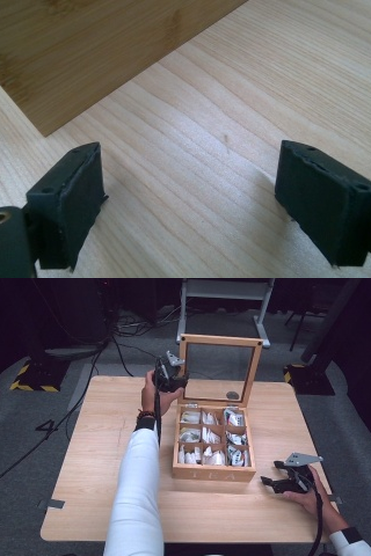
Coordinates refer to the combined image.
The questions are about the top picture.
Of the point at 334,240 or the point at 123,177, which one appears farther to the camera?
the point at 123,177

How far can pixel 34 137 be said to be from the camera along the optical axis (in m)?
0.111

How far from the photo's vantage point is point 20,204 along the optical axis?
0.096 metres

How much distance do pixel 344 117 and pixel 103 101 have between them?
118mm

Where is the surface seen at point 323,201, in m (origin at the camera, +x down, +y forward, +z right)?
(0.017, 0.070, 0.037)

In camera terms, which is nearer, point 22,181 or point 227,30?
point 22,181

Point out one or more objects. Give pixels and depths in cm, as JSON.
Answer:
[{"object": "box", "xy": [66, 47], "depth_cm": 9.1}]

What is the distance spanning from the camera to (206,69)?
0.455ft

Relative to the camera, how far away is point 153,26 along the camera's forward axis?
0.120 m

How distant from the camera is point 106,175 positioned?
0.105 m

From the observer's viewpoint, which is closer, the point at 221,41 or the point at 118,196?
the point at 118,196

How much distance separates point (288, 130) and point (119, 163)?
3.11 inches

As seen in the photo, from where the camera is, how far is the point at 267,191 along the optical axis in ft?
0.347

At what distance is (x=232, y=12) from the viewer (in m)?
0.165

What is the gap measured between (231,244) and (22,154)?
0.096 m

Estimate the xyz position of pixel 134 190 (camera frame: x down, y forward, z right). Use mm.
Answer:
(21, 102, -21)

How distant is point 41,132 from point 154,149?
0.051 metres

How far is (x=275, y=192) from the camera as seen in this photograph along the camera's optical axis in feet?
0.344
